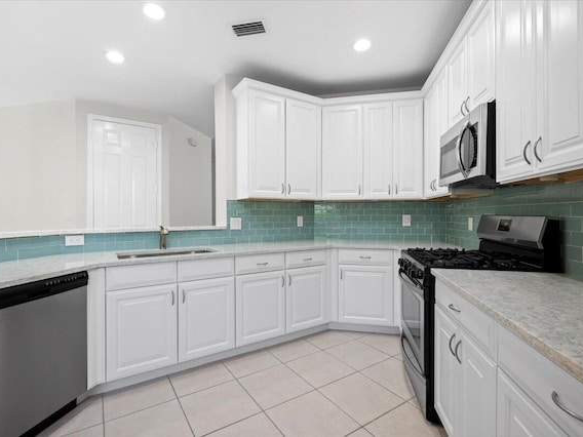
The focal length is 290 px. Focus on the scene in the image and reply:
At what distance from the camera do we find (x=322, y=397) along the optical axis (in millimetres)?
1889

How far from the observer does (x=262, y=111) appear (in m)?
2.79

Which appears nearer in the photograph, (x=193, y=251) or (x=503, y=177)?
(x=503, y=177)

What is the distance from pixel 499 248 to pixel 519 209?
0.92 ft

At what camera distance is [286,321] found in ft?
8.69

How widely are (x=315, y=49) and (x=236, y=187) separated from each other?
4.82ft

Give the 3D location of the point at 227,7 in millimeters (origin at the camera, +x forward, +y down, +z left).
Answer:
(2039, -1498, 459)

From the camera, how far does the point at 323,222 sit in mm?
3531

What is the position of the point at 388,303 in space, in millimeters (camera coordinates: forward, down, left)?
(2800, 809, -921)

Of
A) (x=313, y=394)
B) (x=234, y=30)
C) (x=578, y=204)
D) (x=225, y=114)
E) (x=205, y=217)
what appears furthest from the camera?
(x=205, y=217)

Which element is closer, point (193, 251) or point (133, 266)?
point (133, 266)

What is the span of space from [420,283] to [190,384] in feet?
5.59

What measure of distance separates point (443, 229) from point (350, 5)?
2413mm

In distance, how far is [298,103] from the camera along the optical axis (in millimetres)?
2995

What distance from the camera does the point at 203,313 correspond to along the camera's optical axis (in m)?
2.22

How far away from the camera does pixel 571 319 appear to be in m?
0.89

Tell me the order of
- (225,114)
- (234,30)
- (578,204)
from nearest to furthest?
(578,204) → (234,30) → (225,114)

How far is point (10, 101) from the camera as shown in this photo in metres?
3.64

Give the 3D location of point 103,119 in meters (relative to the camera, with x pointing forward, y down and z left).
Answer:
(3.82, -1.34, 2.55)

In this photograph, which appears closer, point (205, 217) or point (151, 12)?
point (151, 12)

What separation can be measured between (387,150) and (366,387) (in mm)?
2208

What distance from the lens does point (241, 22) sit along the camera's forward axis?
219 cm

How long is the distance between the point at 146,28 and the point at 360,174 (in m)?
2.32
